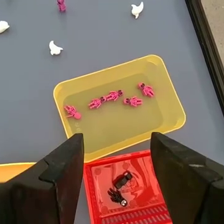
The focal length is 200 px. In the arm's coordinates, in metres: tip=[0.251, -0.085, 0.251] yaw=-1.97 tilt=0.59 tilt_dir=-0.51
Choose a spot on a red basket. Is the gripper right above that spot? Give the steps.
Red basket: pixel (129, 187)
Where the gripper would land: (93, 154)
Error right in the picture: about 0.065 m
Error up in the picture: about -0.055 m
Picture right, in the arm's axes = (cos(yaw), sin(yaw)) = (cos(-1.97), sin(-1.97)) = (-0.389, -0.921)
Picture up, in the arm's axes = (-sin(yaw), cos(yaw)) = (0.921, -0.389)
Move = error right * picture right + error up * picture up = 0.065 * (-0.389, -0.921) + (-0.055) * (0.921, -0.389) = (-0.076, -0.038) m
New position = tip + move = (0.251, -0.085) + (-0.076, -0.038) = (0.175, -0.123) m
Distance to move = sqrt((-0.076)^2 + (-0.038)^2) = 0.085 m
Lined up (within 0.02 m)? 0.085 >= 0.02, so no
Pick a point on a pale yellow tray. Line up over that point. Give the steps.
Pale yellow tray: pixel (120, 108)
Where the gripper would land: (93, 154)
Error right in the picture: about 0.049 m
Error up in the picture: about 0.084 m
Picture right, in the arm's axes = (cos(yaw), sin(yaw)) = (cos(-1.97), sin(-1.97)) = (-0.389, -0.921)
Picture up, in the arm's axes = (-sin(yaw), cos(yaw)) = (0.921, -0.389)
Move = error right * picture right + error up * picture up = 0.049 * (-0.389, -0.921) + 0.084 * (0.921, -0.389) = (0.058, -0.078) m
New position = tip + move = (0.251, -0.085) + (0.058, -0.078) = (0.309, -0.163) m
Distance to move = sqrt(0.058^2 + (-0.078)^2) = 0.097 m
Lined up already (within 0.02 m)? 0.097 >= 0.02, so no
